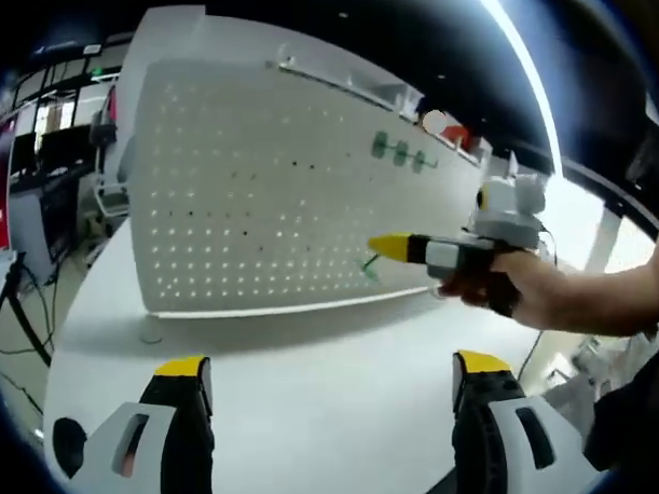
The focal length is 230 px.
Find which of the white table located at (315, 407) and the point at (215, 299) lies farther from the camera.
the point at (215, 299)
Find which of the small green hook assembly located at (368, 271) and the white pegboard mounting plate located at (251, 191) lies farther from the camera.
the small green hook assembly
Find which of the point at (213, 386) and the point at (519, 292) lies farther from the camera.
the point at (213, 386)
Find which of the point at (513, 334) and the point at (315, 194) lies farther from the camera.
the point at (513, 334)
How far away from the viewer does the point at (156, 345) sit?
24.2 centimetres
